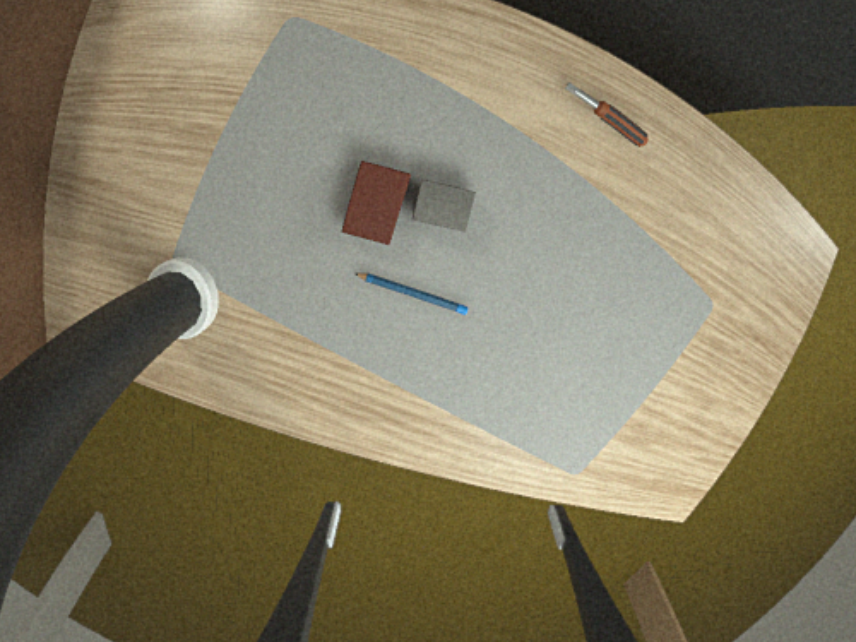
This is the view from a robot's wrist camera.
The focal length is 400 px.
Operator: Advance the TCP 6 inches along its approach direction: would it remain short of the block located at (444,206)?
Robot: yep
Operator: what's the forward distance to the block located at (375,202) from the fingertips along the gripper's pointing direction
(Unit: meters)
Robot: 0.261 meters
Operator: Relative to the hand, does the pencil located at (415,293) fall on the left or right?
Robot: left
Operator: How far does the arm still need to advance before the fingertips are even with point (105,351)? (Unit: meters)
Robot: 0.095 meters
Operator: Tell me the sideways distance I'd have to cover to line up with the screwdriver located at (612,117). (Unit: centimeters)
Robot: 16.9 centimeters to the right
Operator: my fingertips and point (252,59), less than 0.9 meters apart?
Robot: yep
